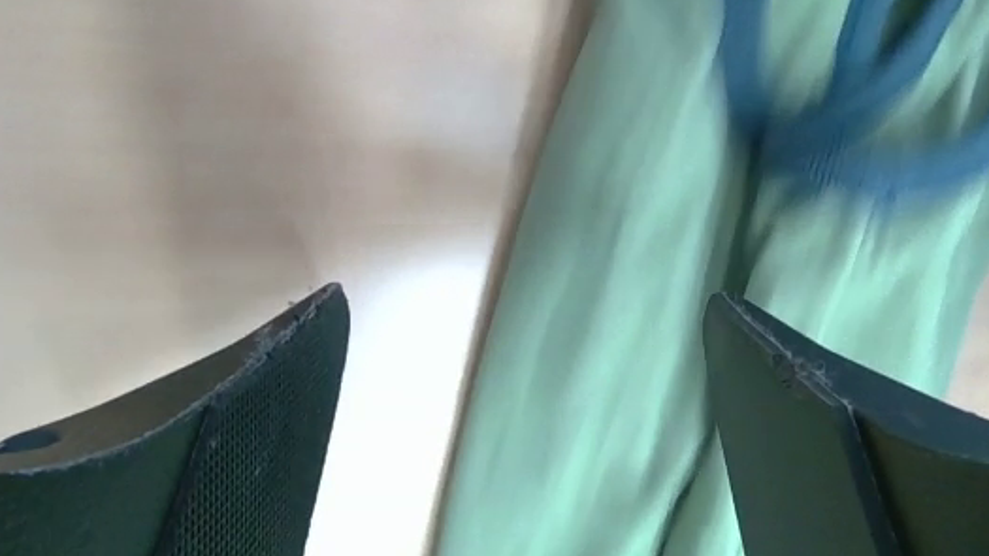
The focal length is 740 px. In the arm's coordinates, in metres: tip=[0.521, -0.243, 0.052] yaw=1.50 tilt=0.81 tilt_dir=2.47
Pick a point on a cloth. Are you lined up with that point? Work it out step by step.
Cloth: pixel (590, 539)
Going straight down, the gripper lands at: (462, 261)
Offset right in the picture ≈ 0.038 m
Offset up in the picture ≈ -0.091 m
Picture right, in the arm's axes = (cos(yaw), sin(yaw)) = (cos(1.50), sin(1.50)) = (0.071, 0.997)
Picture up, in the arm's axes = (-sin(yaw), cos(yaw)) = (-0.997, 0.071)
Move = offset right * picture right + offset up * picture up = 0.038 * (0.071, 0.997) + (-0.091) * (-0.997, 0.071) = (0.093, 0.031) m
Target = tip + move = (0.521, -0.243) + (0.093, 0.031) = (0.614, -0.212) m
Length of the move = sqrt(0.093^2 + 0.031^2) = 0.098 m
Lined up (within 0.02 m)? 0.098 >= 0.02, so no
